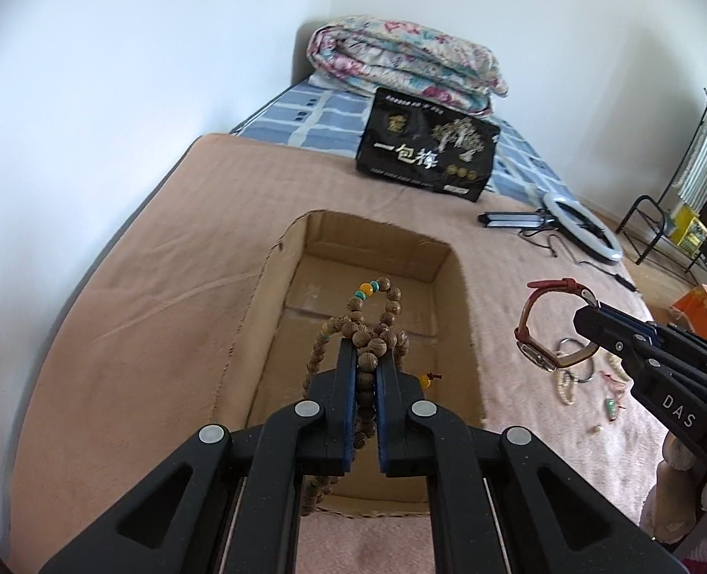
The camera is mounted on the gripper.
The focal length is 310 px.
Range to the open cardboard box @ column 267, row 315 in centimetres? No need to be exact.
roughly 25 centimeters

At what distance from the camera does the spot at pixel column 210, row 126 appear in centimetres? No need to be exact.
roughly 50 centimeters

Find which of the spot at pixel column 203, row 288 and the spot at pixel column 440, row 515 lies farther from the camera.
the spot at pixel column 203, row 288

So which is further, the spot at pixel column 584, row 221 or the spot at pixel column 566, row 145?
the spot at pixel column 566, row 145

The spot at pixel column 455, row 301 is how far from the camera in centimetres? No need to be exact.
roughly 29 centimeters

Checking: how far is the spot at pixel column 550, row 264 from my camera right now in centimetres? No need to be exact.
roughly 45 centimeters

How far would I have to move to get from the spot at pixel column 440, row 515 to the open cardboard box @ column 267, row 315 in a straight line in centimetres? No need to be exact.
roughly 23 centimeters

